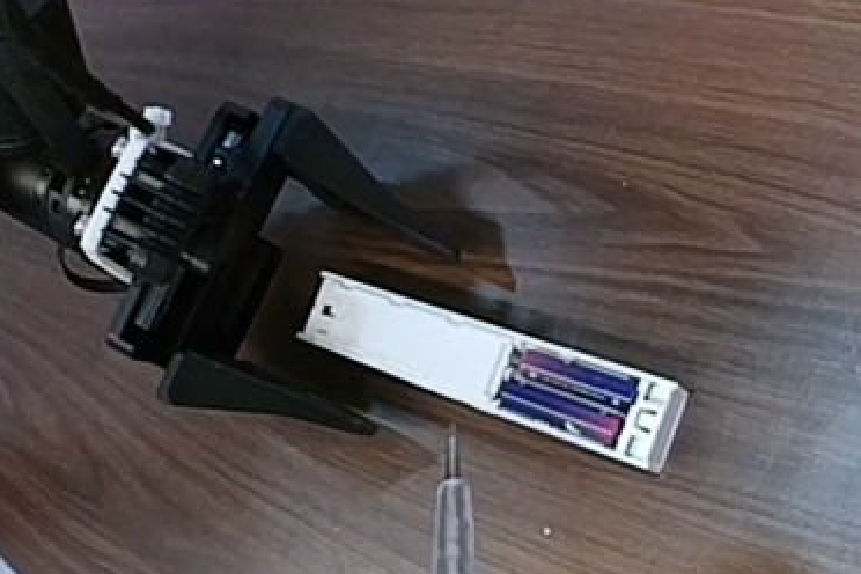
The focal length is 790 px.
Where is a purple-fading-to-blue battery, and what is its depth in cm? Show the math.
Pixel: (526, 399)
Opposite edges: (501, 390), (619, 433)
Size in pixels = sqrt((619 - 501)^2 + (433 - 390)^2) = 126 px
Real size ≈ 4.3 cm
Depth = focal length * real size / size in pixels = 790 * 4.3 / 126 = 27.0 cm
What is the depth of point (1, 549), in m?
0.41
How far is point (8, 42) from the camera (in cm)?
21.8
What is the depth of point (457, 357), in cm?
27.7
